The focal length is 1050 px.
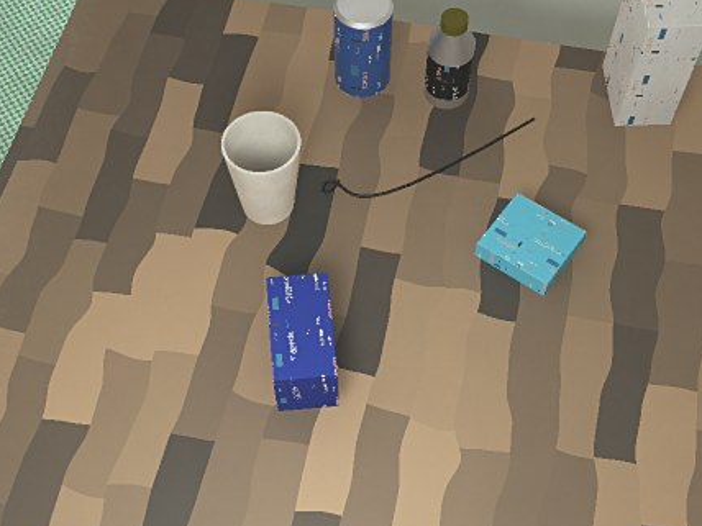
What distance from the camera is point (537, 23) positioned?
1606 mm

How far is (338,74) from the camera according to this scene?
124.3 cm

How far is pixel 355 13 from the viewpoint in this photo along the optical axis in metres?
1.163

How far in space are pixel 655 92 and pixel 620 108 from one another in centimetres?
4.2

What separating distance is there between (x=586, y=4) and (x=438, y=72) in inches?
17.97

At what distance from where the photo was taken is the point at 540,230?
1.132 meters

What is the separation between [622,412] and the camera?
104.9 centimetres

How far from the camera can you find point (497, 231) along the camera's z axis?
3.709 ft

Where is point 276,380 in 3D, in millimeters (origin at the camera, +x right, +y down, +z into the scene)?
(-70, 111, 988)

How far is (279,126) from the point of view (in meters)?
1.116

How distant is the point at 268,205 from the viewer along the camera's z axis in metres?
1.126

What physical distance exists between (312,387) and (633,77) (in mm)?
497

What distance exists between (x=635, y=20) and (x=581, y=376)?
388 mm

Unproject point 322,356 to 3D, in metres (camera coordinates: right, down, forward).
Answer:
(-0.027, 0.089, 0.999)

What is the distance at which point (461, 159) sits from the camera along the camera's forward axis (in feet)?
3.963

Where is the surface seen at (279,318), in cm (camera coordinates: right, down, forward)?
(-6.9, 5.4, 102.1)

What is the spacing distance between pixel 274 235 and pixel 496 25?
64.8cm
